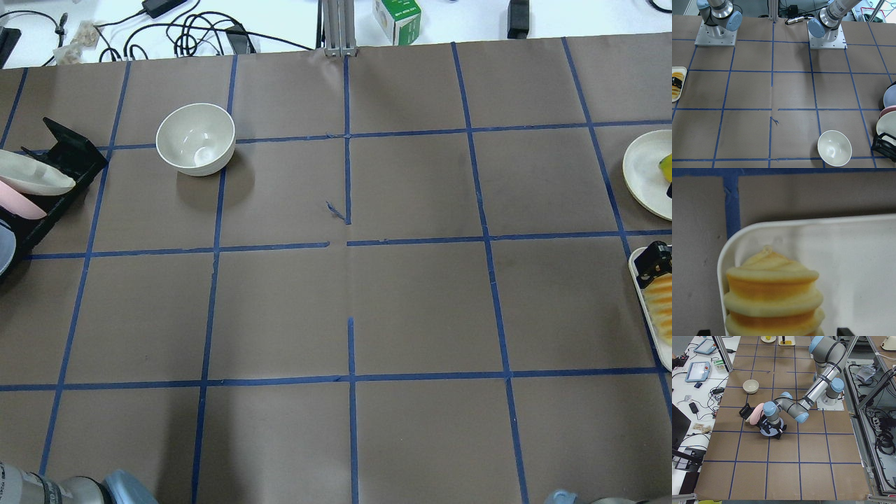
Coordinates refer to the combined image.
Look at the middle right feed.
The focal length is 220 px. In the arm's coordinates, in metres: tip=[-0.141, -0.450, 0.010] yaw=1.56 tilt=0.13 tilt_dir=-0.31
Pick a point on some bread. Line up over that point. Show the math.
Bread: at (772, 302)
Where the gripper would land: (772, 335)
Offset right in the picture ≈ 0.000 m
Offset up in the picture ≈ 0.038 m
Picture right, in the arm's axes = (cos(yaw), sin(yaw)) = (cos(1.56), sin(1.56)) = (0.011, 1.000)
Picture up, in the arm's axes = (-sin(yaw), cos(yaw)) = (-1.000, 0.011)
Move = offset right × picture right + offset up × picture up = 0.000 × (0.011, 1.000) + 0.038 × (-1.000, 0.011) = (-0.038, 0.000) m
Goal = tip + move = (-0.141, -0.450) + (-0.038, 0.000) = (-0.179, -0.450) m
Distance to move = √((-0.038)² + 0.000²) = 0.038 m
Lined up before the move (within 0.02 m)? 0.038 ≥ 0.02, so no
